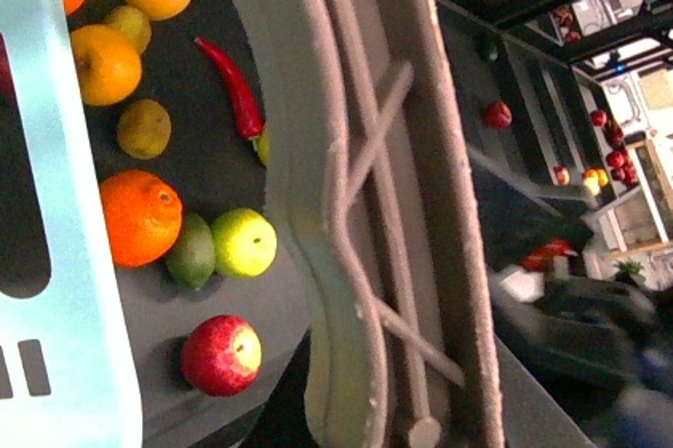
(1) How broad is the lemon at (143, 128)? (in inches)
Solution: 2.0 in
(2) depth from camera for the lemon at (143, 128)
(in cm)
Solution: 64.0 cm
